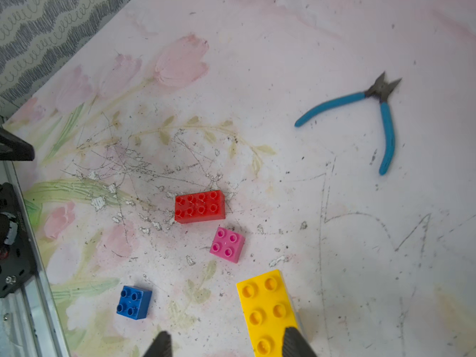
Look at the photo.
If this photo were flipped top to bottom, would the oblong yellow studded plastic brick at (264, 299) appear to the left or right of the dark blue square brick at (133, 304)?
right

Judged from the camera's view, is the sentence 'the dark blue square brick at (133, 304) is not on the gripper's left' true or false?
false

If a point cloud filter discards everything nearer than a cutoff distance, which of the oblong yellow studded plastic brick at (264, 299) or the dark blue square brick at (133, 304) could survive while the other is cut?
the dark blue square brick

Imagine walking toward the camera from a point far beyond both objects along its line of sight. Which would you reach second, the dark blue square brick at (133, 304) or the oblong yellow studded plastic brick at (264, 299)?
the oblong yellow studded plastic brick

